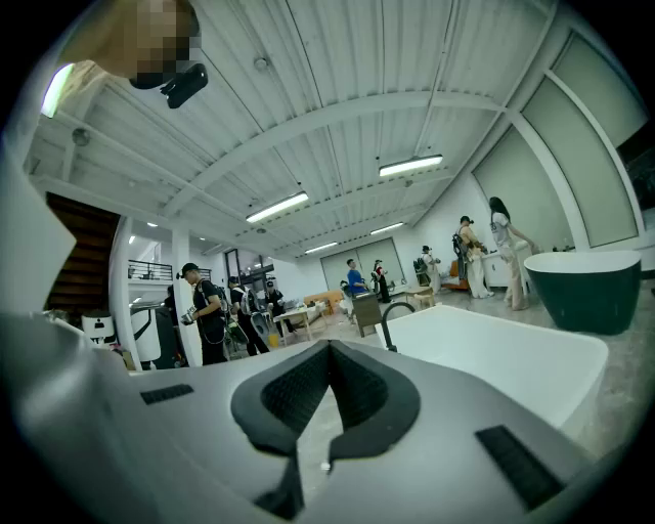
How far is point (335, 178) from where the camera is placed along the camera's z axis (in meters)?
2.629

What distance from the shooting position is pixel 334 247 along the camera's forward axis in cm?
536.5

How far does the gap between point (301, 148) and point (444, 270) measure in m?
5.528

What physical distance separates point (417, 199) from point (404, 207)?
0.514 meters

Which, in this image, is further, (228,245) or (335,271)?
(335,271)

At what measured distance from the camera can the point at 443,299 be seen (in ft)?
11.013

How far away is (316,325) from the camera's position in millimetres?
4781

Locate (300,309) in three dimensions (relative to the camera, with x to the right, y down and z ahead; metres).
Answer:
(-0.635, 0.983, 3.206)

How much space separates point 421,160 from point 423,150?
48.3cm

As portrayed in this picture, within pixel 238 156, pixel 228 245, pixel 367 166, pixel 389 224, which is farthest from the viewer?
pixel 389 224

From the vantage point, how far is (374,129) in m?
1.701

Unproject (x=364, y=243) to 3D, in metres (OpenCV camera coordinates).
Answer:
(1.214, -0.724, 5.269)

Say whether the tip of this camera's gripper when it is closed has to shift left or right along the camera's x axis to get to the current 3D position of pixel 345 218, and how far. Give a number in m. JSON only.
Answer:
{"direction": "right", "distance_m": 0.471}

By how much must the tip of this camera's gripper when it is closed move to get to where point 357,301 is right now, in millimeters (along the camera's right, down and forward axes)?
(526, 651, 2714)

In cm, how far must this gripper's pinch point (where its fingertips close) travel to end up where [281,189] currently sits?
293.2

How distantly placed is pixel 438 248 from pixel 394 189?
3.099m

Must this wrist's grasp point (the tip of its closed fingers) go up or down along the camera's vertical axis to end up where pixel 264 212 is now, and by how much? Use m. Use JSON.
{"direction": "up", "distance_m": 0.946}

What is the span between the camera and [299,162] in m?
2.045

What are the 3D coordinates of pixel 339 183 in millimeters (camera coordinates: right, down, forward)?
(179, -1547, 2776)

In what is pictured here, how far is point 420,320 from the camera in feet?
4.443

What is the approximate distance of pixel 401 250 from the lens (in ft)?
17.016

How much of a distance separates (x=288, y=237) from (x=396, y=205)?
11.644ft

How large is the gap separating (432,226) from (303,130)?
5062 millimetres

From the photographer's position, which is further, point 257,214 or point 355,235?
point 355,235

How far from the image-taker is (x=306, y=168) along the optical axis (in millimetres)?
2213

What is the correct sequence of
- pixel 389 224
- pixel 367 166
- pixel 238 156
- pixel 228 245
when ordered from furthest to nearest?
pixel 389 224, pixel 228 245, pixel 367 166, pixel 238 156

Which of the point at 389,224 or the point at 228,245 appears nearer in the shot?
the point at 228,245
